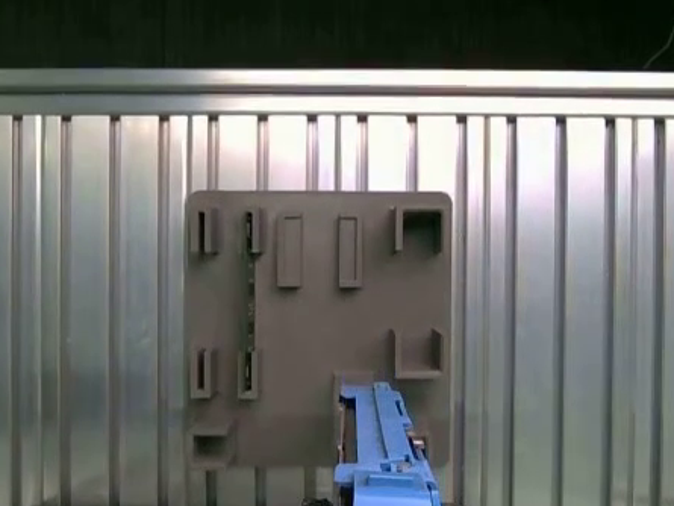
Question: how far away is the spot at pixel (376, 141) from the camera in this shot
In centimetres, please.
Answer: 48.0 cm

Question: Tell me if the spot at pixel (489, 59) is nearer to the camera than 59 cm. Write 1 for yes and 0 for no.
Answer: 0

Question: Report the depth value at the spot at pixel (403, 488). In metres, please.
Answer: 0.135 m

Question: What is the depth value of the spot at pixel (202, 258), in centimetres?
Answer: 47.2 cm

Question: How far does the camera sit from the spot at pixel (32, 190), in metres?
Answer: 0.483 m

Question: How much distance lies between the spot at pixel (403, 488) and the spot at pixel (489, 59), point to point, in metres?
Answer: 1.294 m

